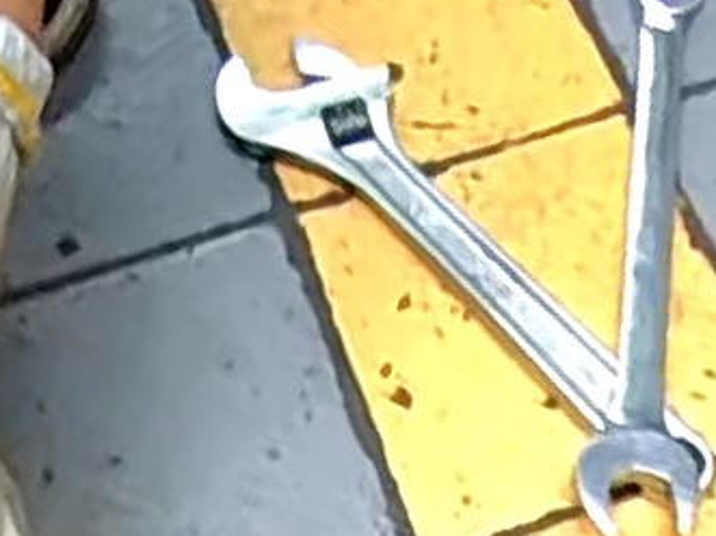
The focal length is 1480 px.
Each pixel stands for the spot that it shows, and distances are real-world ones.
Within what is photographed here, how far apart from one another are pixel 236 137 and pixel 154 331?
0.286 feet

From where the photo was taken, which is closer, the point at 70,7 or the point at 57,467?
the point at 57,467

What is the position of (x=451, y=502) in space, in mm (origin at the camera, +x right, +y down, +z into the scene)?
(34, 85, 534)

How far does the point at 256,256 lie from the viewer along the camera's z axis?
0.578 meters

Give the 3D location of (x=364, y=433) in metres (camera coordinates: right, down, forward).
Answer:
(0.002, 0.061, 0.547)

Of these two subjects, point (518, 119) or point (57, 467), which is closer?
point (57, 467)

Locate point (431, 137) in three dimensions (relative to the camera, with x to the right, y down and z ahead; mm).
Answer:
(30, -54, 604)

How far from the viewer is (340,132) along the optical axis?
0.588 meters

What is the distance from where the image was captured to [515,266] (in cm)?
56.5

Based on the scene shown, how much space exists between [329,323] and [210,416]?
58 mm

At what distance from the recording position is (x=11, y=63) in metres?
0.354

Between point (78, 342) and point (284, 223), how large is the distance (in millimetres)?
92

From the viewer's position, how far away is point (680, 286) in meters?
0.570

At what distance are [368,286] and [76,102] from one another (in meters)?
0.147

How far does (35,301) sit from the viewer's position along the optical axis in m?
0.569

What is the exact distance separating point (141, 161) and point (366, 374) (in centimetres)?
13.0

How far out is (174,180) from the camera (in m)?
0.593

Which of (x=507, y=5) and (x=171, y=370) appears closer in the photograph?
(x=171, y=370)

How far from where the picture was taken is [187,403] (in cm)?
55.2

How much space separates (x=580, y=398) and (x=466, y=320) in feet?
0.173

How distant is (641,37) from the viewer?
61.5cm
